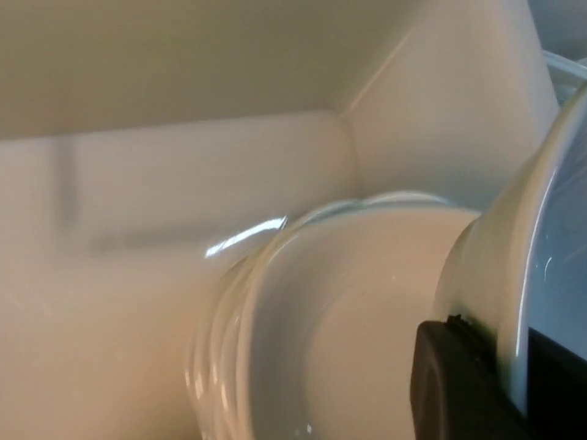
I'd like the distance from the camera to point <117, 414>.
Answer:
30.3 cm
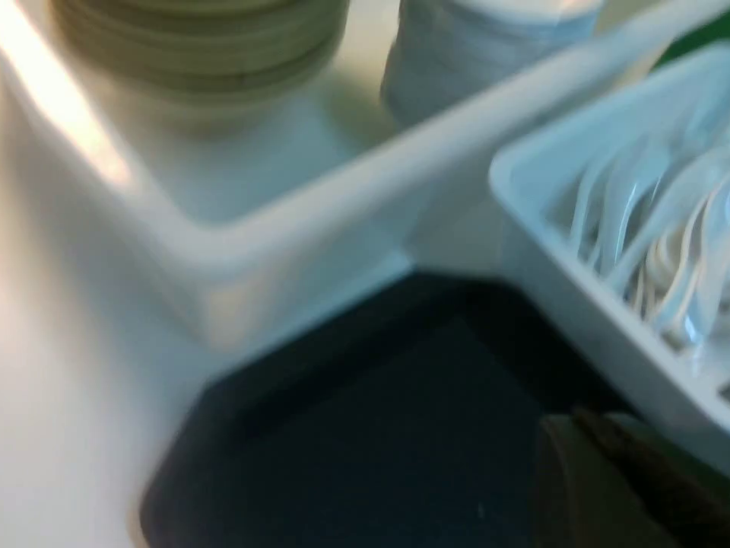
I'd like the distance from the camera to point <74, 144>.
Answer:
33.8 cm
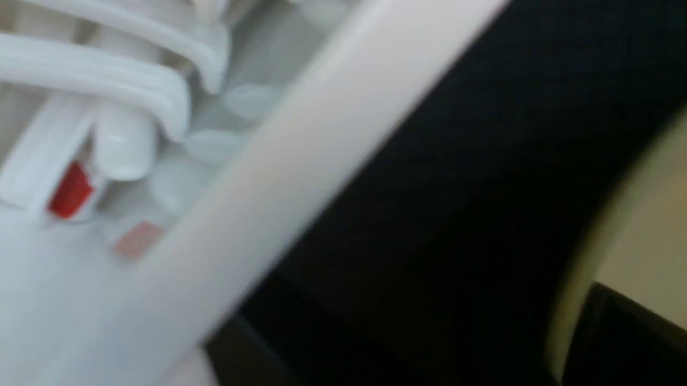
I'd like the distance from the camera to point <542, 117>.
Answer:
15.9 cm
